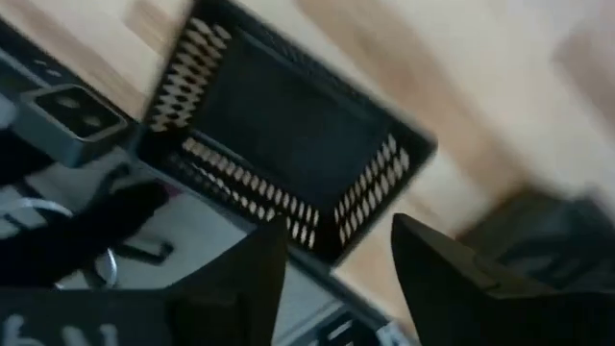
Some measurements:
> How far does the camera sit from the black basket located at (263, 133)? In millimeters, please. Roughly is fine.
232 mm
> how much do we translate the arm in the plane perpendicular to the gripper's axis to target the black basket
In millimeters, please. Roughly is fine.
left: 46 mm, up: 4 mm
